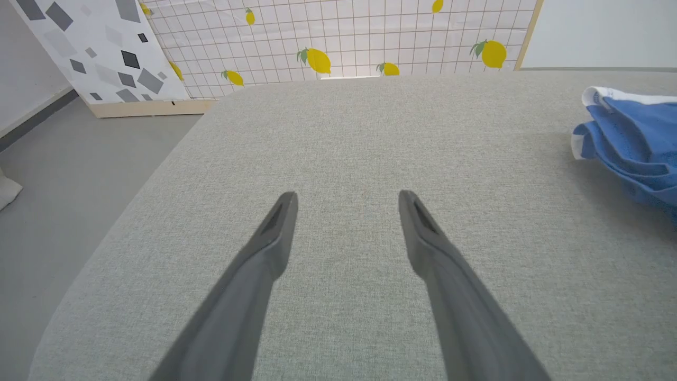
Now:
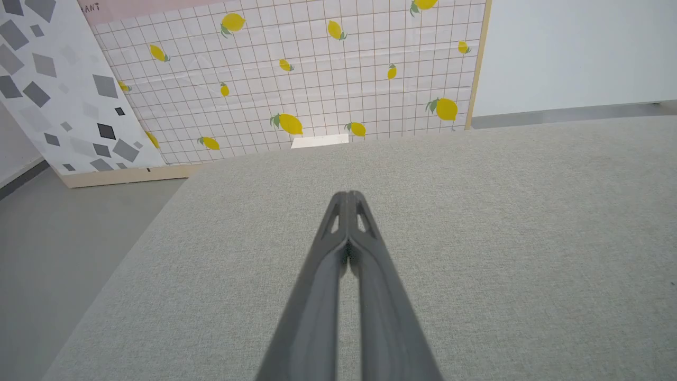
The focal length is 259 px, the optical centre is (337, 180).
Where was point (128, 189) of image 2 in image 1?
[153, 122]
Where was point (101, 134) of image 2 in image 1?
[126, 62]
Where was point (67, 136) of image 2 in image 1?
[92, 63]
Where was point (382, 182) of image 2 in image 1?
[426, 115]
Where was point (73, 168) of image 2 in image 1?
[100, 97]
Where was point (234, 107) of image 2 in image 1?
[259, 38]
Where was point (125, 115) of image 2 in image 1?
[148, 42]
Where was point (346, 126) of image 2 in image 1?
[378, 67]
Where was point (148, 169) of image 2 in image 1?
[172, 102]
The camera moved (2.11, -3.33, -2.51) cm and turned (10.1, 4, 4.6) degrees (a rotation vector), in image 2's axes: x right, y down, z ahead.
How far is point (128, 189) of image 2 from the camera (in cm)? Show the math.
Same point in image 1: (153, 122)
Lens distortion: small
Corrected for the turn = (153, 122) rotated by (-10.1, -4, -4.6) degrees = (126, 183)
Disparity in y = 183 - 189 = -6 px, too small to triangulate
Depth by eye ~ 115.7 cm
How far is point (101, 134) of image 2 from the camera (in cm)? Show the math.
Same point in image 1: (126, 62)
Lens distortion: too large to triangulate
Depth by eye ~ 102.3 cm
